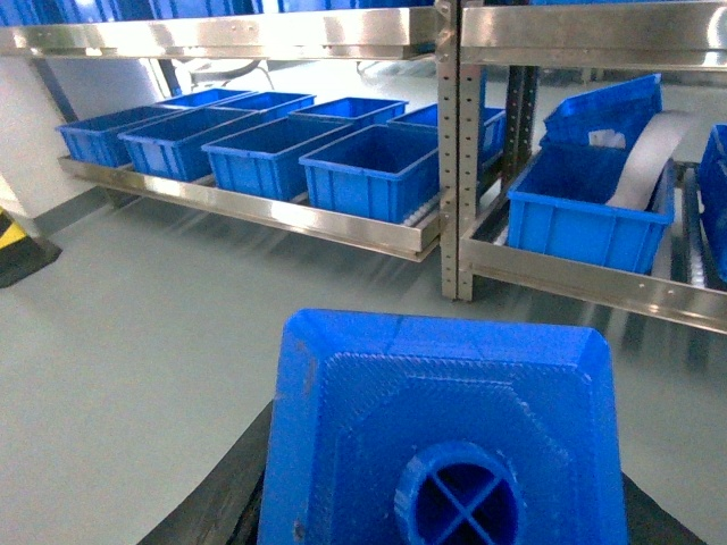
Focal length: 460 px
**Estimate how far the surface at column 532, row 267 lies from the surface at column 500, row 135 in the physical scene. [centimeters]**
94.3

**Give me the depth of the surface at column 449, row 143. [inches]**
48.0

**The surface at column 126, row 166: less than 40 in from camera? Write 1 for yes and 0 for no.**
0

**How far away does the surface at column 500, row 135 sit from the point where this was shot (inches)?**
75.2

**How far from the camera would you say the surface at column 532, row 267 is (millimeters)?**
1177

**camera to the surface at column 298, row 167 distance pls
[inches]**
62.1

